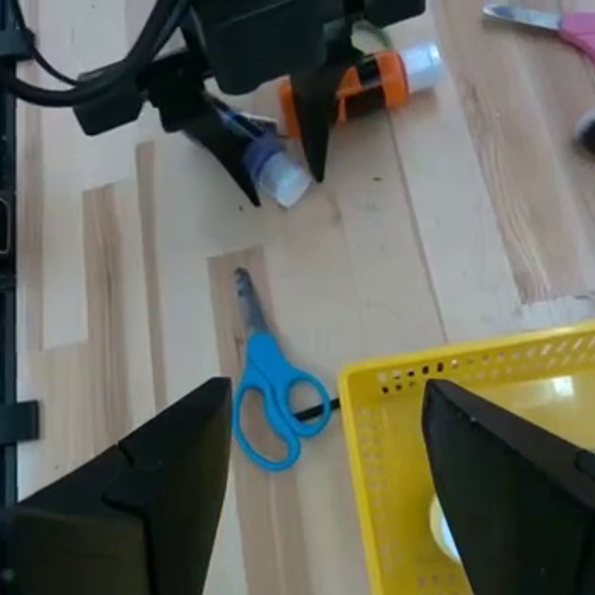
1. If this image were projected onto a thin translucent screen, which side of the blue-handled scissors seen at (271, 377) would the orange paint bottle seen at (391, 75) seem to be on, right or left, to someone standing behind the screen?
left
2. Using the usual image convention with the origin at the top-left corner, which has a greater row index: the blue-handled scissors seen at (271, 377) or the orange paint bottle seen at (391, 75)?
the blue-handled scissors
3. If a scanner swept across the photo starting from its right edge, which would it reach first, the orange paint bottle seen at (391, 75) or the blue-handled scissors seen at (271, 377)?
the orange paint bottle
